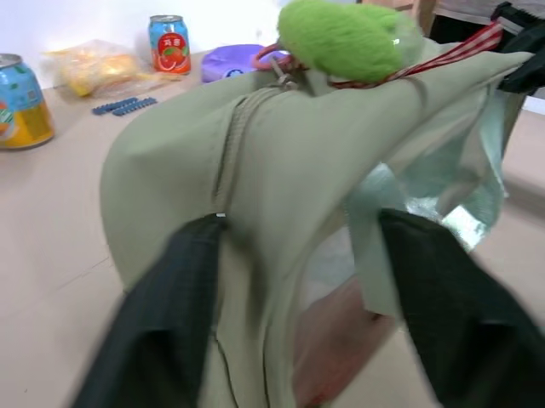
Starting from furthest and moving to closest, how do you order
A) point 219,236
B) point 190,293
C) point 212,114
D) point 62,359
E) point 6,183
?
point 6,183 → point 62,359 → point 212,114 → point 219,236 → point 190,293

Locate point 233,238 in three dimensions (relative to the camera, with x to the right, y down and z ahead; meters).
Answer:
(-0.012, 0.011, 0.107)

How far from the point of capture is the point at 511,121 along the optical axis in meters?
0.209

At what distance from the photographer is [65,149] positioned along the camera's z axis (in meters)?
0.375

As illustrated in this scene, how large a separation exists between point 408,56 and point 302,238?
81 mm

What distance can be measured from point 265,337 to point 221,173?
5.1 centimetres

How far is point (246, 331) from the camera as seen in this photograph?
3.96 inches

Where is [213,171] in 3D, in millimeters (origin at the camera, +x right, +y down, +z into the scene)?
(-19, -10, 104)

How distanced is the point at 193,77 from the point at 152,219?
51.3 centimetres

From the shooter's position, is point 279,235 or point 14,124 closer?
point 279,235

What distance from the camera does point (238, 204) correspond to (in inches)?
4.11

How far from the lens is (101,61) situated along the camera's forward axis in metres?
0.475

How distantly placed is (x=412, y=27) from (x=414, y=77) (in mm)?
27

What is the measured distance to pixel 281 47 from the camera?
139 mm

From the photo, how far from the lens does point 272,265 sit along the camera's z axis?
0.309 feet

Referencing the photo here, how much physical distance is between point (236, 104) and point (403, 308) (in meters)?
0.079

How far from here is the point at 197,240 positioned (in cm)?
8.2

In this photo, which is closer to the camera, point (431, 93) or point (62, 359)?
point (431, 93)

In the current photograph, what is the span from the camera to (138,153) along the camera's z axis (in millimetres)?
108

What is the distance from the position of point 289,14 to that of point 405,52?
45 millimetres

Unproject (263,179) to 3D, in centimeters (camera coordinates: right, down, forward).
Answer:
(-0.3, -0.7, 9.8)

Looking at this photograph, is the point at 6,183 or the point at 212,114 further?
the point at 6,183

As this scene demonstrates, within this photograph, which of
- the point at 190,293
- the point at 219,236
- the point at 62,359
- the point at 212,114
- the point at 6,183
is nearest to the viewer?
the point at 190,293
